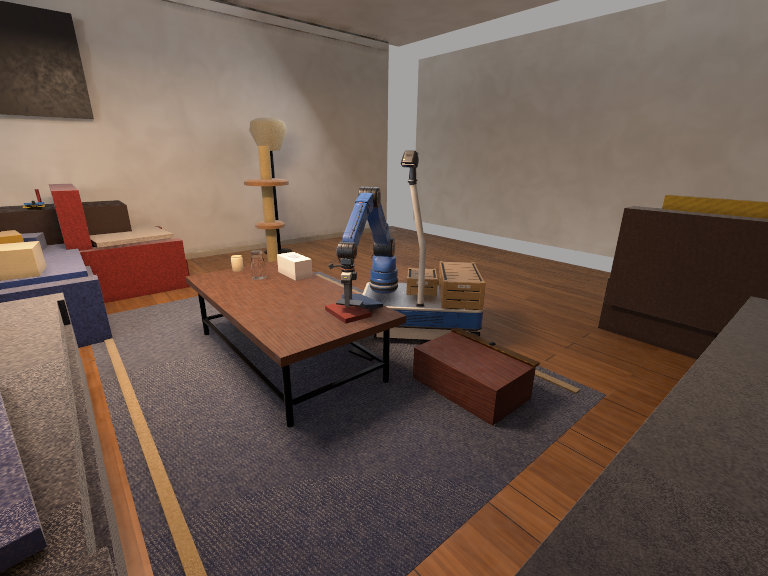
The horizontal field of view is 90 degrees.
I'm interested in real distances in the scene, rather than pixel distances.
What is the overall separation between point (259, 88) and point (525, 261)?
154.63 inches

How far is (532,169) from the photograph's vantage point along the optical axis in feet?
18.631

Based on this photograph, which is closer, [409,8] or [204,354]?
[204,354]

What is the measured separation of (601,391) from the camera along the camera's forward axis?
2145 mm

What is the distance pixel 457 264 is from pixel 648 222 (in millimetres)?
1248

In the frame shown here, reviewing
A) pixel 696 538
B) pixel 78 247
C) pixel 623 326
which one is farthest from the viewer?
pixel 78 247

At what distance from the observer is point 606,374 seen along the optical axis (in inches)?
91.07

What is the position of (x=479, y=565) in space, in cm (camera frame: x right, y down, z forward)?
(30.3, 88.2, 122.8)

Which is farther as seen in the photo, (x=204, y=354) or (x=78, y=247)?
(x=78, y=247)

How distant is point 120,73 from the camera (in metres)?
3.900

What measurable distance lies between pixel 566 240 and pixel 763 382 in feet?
15.053

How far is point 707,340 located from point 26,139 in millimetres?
5741

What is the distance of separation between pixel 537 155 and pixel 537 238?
1198mm

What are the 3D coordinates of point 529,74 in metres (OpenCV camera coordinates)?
(2.045, -3.001, 5.432)

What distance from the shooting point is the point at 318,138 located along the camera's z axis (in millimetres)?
5468

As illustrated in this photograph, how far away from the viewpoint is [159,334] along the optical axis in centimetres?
275.5

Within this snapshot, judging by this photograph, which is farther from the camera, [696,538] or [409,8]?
[409,8]

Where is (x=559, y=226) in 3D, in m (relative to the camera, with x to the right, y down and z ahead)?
(2.518, -0.882, 5.544)

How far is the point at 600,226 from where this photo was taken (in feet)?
16.814

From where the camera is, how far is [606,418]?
75.75 inches

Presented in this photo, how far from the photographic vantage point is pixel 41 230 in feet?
10.777

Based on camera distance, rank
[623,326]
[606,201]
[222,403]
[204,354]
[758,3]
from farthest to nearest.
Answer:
[606,201] > [758,3] > [623,326] > [204,354] > [222,403]

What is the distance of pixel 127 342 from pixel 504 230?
532.6 centimetres
